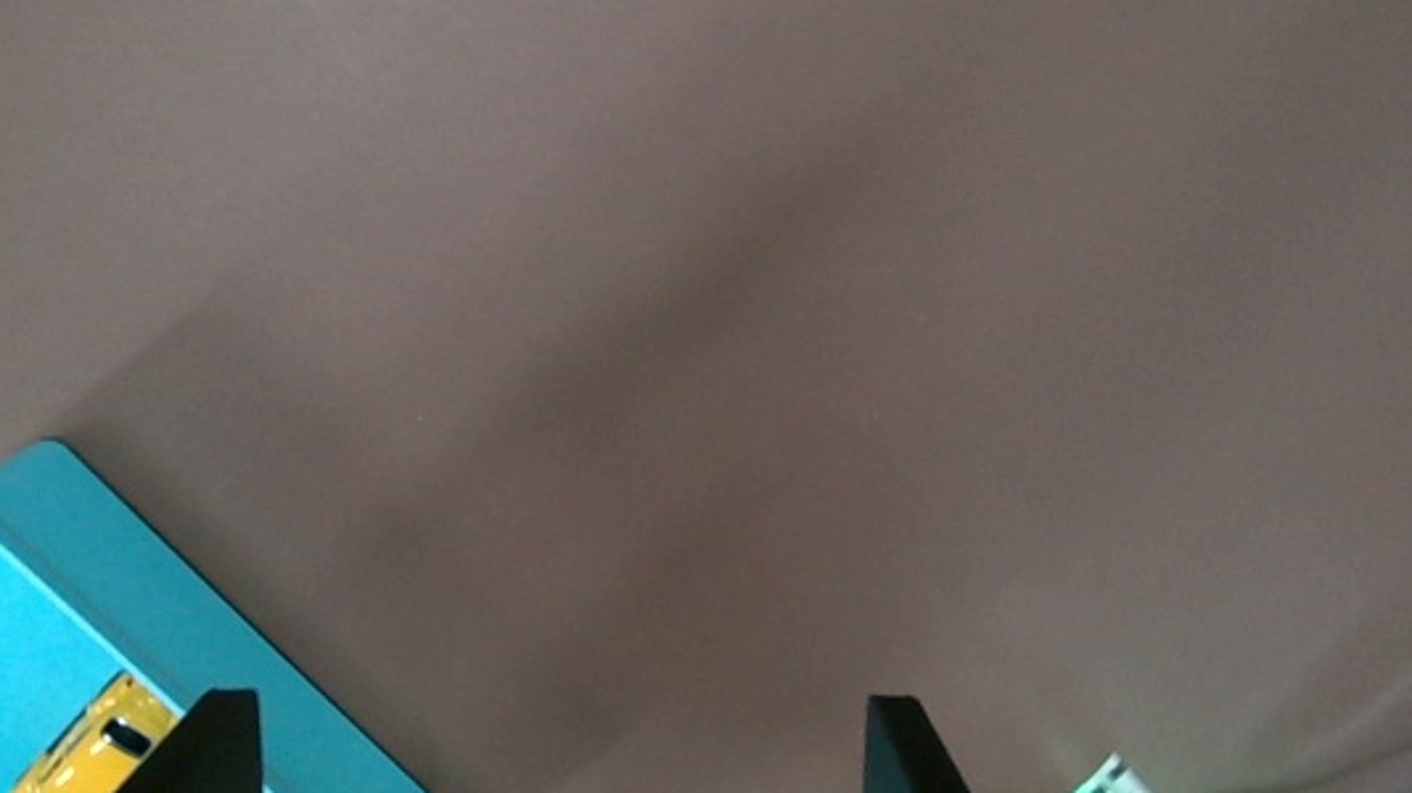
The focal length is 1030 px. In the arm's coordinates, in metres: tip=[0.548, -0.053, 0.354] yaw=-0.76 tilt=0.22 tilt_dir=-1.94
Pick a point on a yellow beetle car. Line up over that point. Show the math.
Yellow beetle car: pixel (122, 725)
Where the gripper would land: (548, 250)
Gap right in the picture ~ -0.224 m
Gap up in the picture ~ -0.224 m
Picture right, in the arm's axes = (cos(yaw), sin(yaw)) = (cos(-0.76), sin(-0.76)) = (0.725, -0.689)
Picture up, in the arm's axes = (-sin(yaw), cos(yaw)) = (0.689, 0.725)
Move = gap right * picture right + gap up * picture up = -0.224 * (0.725, -0.689) + (-0.224) * (0.689, 0.725) = (-0.317, -0.008) m
New position = tip + move = (0.548, -0.053) + (-0.317, -0.008) = (0.231, -0.061) m
Length of the move = sqrt((-0.317)**2 + (-0.008)**2) = 0.317 m
Lined up before the move (within 0.02 m)? 0.317 >= 0.02, so no
